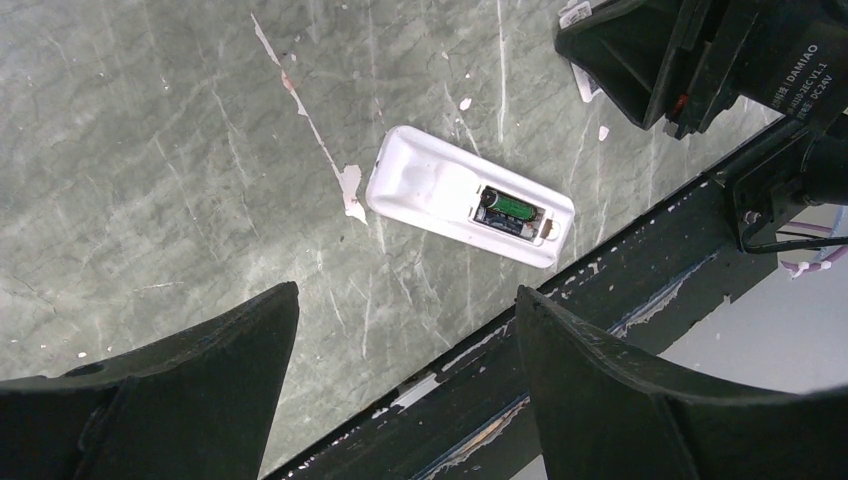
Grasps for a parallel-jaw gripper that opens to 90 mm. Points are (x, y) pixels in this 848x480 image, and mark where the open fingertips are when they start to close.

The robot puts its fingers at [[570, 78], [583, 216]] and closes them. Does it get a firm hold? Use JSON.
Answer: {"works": false, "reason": "misses"}

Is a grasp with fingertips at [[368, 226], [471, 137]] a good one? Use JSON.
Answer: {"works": true}

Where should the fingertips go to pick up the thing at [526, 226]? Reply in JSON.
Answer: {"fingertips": [[452, 256], [494, 145]]}

